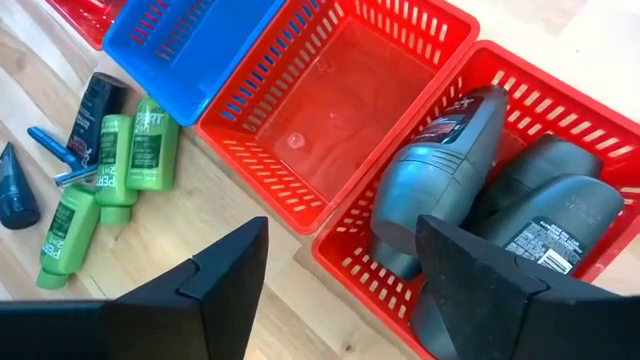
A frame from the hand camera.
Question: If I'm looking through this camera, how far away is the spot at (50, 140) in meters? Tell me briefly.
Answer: Looks like 0.328 m.

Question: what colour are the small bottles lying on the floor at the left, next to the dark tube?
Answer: light green

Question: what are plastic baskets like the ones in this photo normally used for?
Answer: they're used for holding and sorting small items.

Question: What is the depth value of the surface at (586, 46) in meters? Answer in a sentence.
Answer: That's 0.210 m.

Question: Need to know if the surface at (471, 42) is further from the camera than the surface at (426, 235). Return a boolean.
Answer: true

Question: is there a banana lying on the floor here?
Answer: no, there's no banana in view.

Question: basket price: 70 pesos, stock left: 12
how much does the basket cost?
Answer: the basket costs 70 pesos.

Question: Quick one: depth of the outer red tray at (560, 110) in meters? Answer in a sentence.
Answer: The camera is 0.171 m from the outer red tray at (560, 110).

